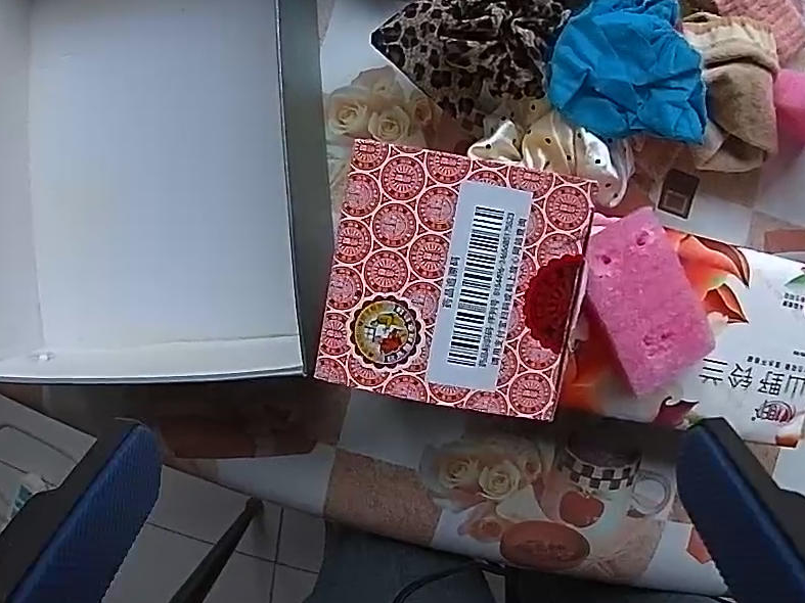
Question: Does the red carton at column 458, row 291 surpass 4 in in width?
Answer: no

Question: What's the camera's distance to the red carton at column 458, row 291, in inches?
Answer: roughly 7.4 in

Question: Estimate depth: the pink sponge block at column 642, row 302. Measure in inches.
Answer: roughly 9.8 in

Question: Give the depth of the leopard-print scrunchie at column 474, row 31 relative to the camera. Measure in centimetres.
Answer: roughly 27.2 cm

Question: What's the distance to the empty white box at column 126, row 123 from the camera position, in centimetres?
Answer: roughly 34.4 cm

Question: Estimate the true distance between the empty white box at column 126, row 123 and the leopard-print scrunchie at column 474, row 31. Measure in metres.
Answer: roughly 0.214 m

